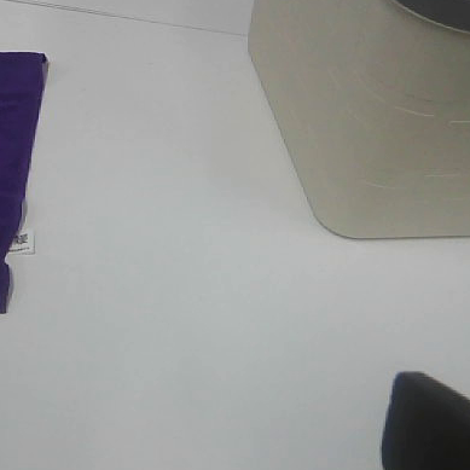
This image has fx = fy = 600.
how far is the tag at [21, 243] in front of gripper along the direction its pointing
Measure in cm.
33.2 cm

